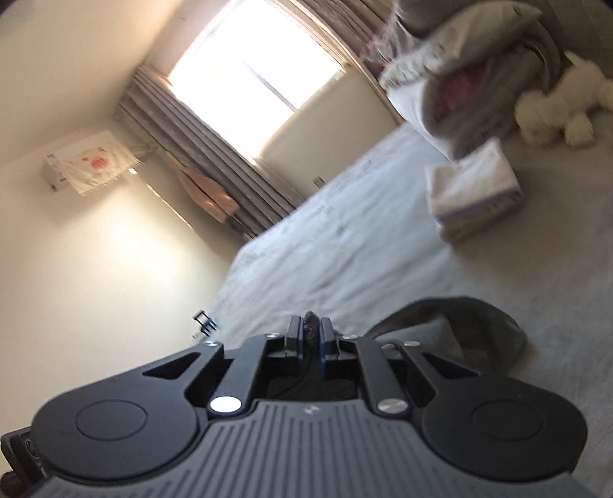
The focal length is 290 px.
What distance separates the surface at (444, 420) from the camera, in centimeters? 5.3cm
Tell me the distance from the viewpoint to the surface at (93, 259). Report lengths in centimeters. 173.0cm
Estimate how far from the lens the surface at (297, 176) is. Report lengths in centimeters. 285.3cm
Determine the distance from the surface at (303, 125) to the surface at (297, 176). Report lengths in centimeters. 54.5cm
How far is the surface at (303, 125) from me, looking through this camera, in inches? 100.6in
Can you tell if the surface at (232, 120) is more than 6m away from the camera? no
